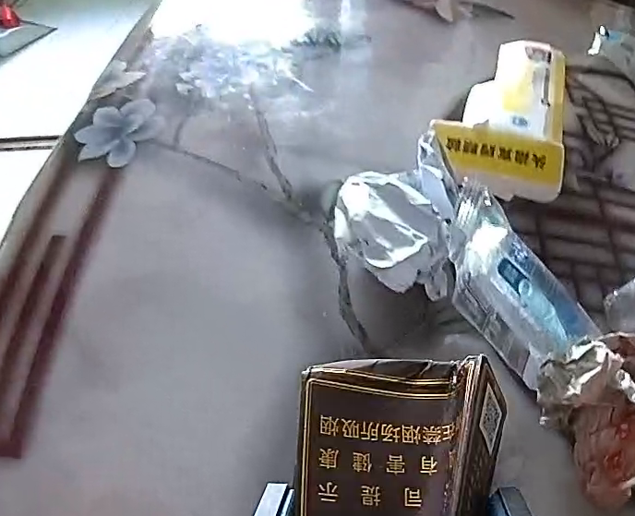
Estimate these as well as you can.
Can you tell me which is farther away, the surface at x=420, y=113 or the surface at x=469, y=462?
the surface at x=420, y=113
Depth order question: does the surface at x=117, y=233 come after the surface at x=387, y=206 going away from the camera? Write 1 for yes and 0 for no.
1
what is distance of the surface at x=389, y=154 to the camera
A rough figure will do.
34 centimetres
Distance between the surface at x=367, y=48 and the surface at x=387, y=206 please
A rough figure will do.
23 centimetres
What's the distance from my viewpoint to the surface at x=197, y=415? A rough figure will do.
23 centimetres
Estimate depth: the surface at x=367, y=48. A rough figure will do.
43 centimetres
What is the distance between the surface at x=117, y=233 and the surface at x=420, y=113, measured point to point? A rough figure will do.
21 centimetres
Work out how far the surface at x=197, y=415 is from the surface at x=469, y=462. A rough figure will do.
15 centimetres
